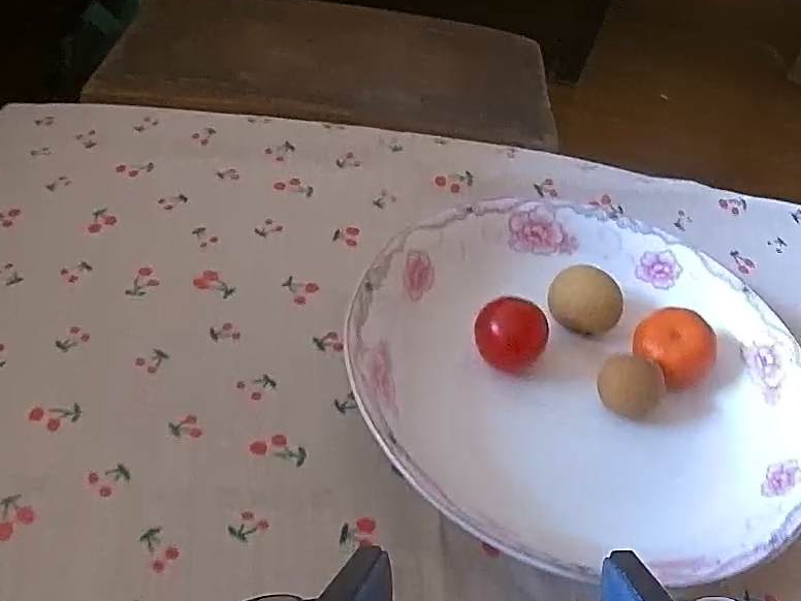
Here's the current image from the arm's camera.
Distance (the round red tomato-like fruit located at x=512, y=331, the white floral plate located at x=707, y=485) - 94 mm
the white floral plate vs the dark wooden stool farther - the dark wooden stool
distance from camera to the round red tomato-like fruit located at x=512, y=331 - 289 mm
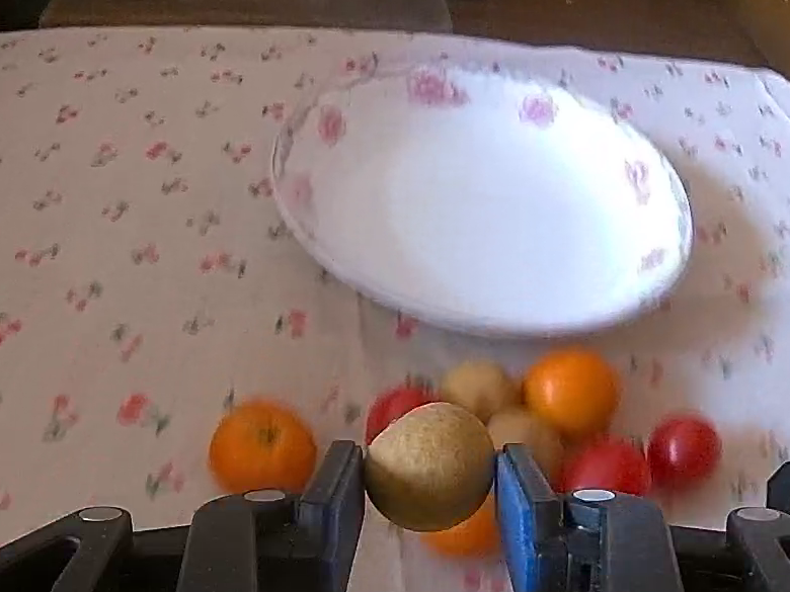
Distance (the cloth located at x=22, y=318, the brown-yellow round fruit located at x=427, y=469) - 205 mm
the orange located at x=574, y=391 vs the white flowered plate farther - the white flowered plate
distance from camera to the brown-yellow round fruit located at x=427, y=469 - 141 mm
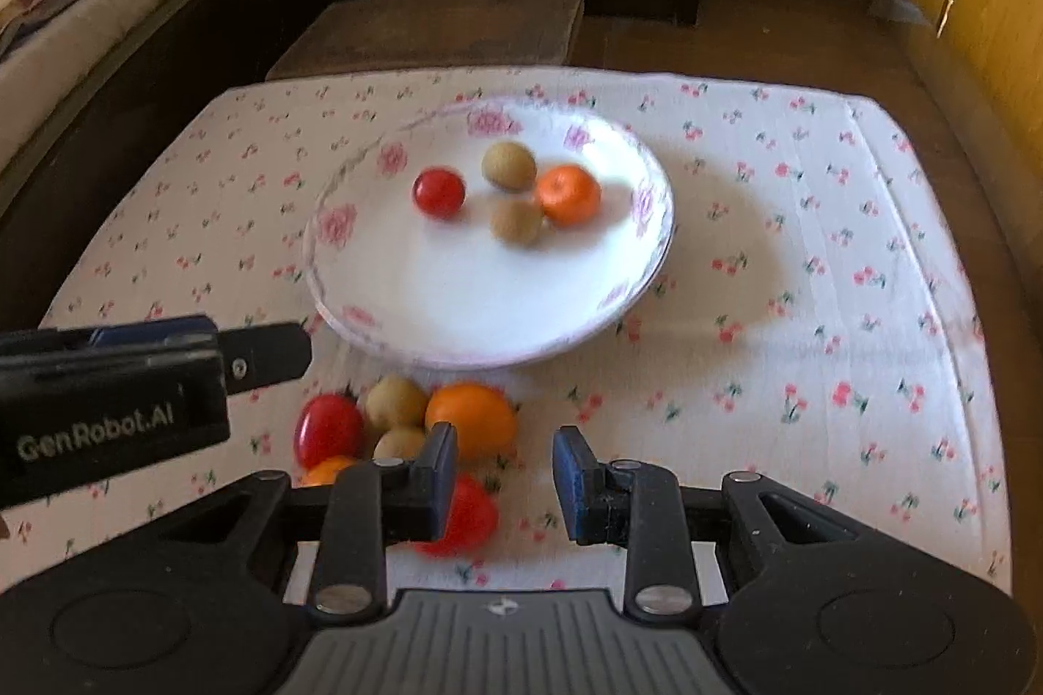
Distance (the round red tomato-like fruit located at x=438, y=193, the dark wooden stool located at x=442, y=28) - 253 mm
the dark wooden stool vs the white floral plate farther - the dark wooden stool
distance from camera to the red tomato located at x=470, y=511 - 188 mm
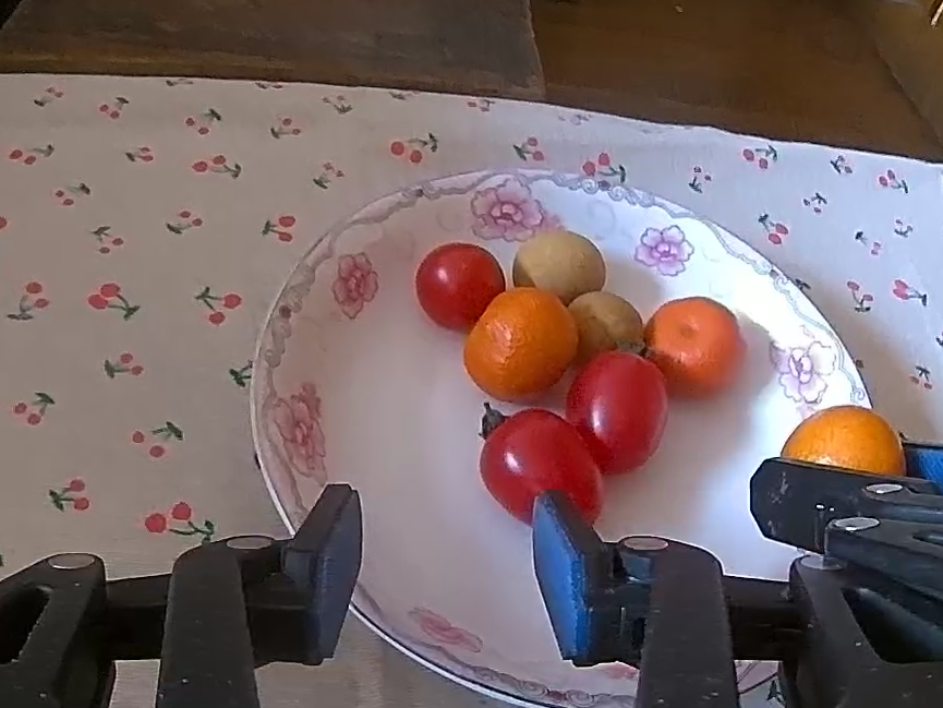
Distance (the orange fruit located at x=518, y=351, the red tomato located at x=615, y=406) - 32 mm
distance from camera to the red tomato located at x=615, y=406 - 226 mm
